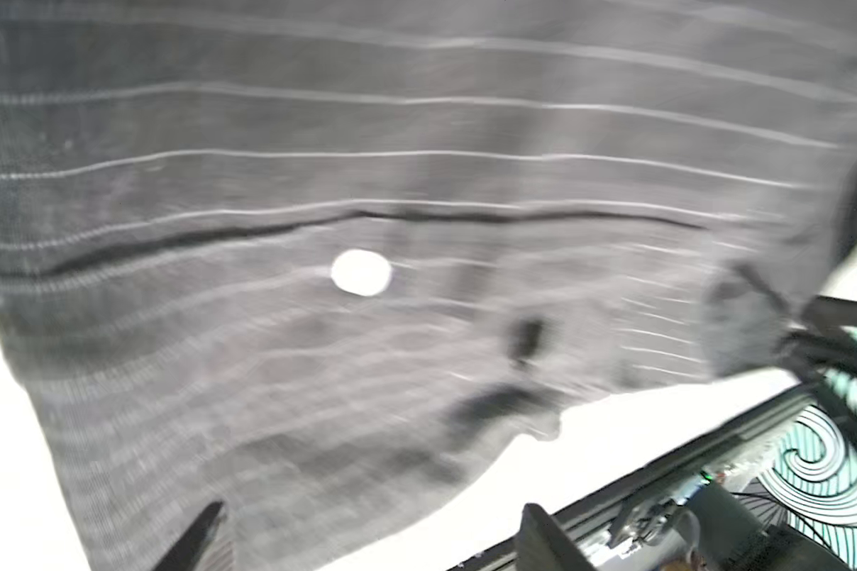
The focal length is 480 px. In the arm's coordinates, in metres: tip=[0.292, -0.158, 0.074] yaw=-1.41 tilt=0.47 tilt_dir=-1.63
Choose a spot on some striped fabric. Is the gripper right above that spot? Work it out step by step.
Striped fabric: at (541, 54)
Where the gripper would land: (280, 341)
Offset right in the image ≈ 0.070 m
Offset up in the image ≈ 0.069 m
Image right, in the arm's axes = (cos(yaw), sin(yaw)) = (cos(-1.41), sin(-1.41)) = (0.160, -0.987)
Image up, in the arm's axes = (-sin(yaw), cos(yaw)) = (0.987, 0.160)
Move = offset right * image right + offset up * image up = 0.070 * (0.160, -0.987) + 0.069 * (0.987, 0.160) = (0.079, -0.058) m
Goal = tip + move = (0.292, -0.158) + (0.079, -0.058) = (0.371, -0.216) m
Length of the move = sqrt(0.079^2 + (-0.058)^2) = 0.098 m
Lined up (within 0.02 m)? 0.098 >= 0.02, so no
